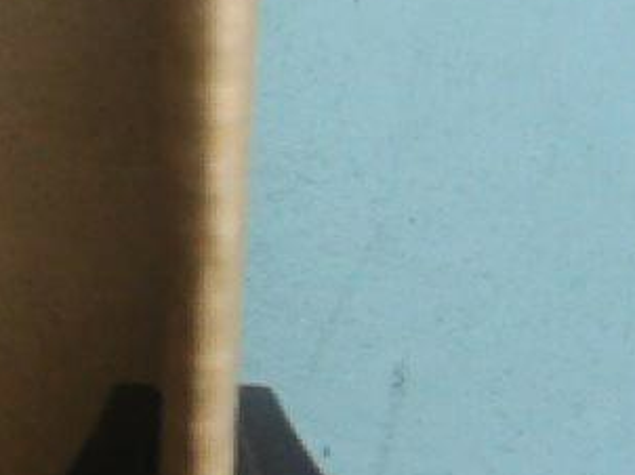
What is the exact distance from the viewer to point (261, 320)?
0.38 meters

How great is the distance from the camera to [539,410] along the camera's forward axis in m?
0.40

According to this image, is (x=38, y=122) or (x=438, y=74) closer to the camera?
(x=38, y=122)

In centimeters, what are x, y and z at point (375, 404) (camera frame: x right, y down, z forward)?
(2.0, 6.0, 38.2)

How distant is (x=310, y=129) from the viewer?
15.44 inches

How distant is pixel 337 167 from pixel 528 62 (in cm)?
9.0

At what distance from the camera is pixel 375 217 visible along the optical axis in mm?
393

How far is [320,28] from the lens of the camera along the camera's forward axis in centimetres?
40.0

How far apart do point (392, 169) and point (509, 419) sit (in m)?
0.10

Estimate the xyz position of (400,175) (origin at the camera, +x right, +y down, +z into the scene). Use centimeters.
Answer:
(3.1, -2.4, 39.9)

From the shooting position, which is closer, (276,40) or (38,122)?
(38,122)

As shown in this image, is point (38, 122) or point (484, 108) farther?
point (484, 108)

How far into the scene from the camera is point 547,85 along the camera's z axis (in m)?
0.42

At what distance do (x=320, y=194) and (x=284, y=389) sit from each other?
73mm

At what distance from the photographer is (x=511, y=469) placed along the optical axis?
391 mm

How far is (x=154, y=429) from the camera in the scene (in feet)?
0.35

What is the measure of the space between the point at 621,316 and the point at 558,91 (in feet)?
0.29

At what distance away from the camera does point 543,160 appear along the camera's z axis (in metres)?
0.41

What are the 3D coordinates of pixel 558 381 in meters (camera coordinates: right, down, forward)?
(0.087, 0.052, 0.401)

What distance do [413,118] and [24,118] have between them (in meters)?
0.26

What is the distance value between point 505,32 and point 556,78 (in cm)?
2.7
